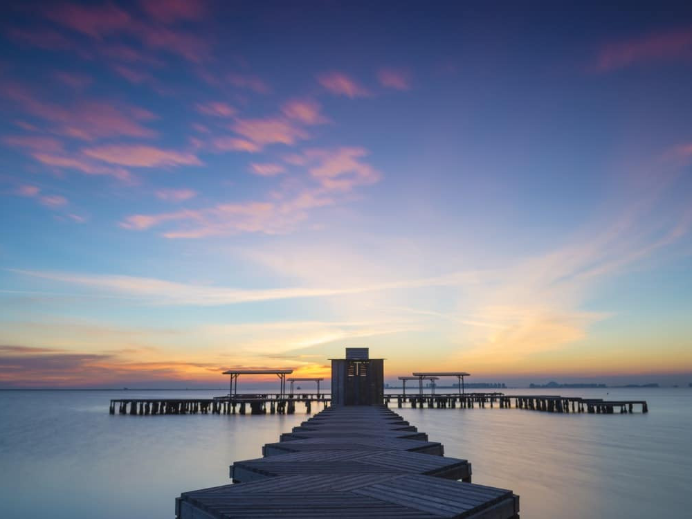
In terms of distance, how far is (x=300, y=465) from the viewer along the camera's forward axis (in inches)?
430

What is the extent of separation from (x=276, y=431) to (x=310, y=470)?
103ft

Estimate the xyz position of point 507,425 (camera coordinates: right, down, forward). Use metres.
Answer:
(13.96, 14.52, 44.82)

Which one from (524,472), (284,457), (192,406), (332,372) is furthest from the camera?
(192,406)

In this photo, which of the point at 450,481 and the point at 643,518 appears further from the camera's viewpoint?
the point at 643,518

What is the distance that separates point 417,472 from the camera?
9905 millimetres

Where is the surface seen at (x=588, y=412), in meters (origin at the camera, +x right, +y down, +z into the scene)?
(30.31, 19.37, 64.42)

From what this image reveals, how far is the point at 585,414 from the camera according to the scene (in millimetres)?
60485

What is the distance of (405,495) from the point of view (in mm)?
7890

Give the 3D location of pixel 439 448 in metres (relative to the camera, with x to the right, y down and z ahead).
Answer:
(2.66, 5.38, 14.76)

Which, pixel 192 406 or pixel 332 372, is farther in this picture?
pixel 192 406

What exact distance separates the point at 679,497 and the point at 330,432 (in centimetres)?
1206

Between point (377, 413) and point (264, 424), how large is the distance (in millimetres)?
21497

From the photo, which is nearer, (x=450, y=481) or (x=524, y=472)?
(x=450, y=481)

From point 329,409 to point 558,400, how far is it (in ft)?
152

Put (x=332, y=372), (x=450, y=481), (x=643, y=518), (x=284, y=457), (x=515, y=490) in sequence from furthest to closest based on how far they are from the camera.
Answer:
(x=332, y=372) > (x=515, y=490) > (x=643, y=518) > (x=284, y=457) > (x=450, y=481)

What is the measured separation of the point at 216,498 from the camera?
7.79 meters

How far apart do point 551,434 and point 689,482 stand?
1813 cm

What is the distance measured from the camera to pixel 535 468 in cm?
2284

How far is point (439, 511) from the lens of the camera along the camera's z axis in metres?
7.06

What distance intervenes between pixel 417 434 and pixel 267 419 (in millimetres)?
40334

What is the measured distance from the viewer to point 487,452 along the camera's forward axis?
1109 inches

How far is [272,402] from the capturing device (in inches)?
2629
